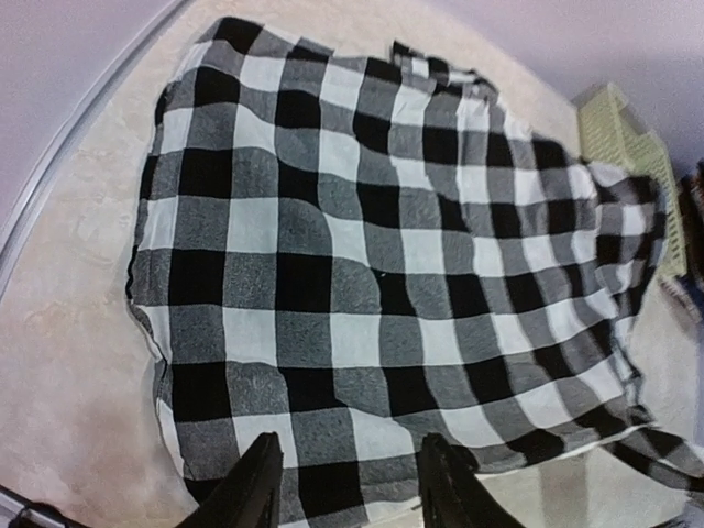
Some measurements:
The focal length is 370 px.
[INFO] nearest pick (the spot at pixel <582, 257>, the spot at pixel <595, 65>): The spot at pixel <582, 257>
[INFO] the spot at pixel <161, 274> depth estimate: 23 centimeters
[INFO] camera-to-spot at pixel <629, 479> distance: 38 centimeters
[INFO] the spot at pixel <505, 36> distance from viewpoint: 51 centimeters
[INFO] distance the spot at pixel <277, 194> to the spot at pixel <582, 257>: 36 centimeters
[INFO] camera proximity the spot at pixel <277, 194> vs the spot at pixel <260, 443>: The spot at pixel <260, 443>
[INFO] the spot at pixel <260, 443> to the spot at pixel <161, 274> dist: 19 centimeters
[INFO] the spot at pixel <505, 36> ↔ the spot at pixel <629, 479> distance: 72 centimeters
